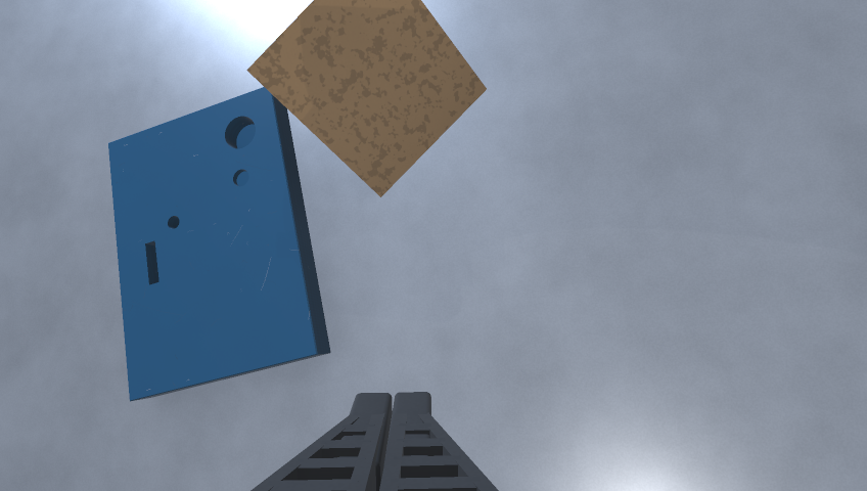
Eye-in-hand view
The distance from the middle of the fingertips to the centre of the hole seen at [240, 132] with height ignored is 168 mm.
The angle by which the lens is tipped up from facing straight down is 16 degrees.
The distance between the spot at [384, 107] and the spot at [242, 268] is 107 mm.
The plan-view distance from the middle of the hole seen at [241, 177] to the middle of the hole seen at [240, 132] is 26 mm.
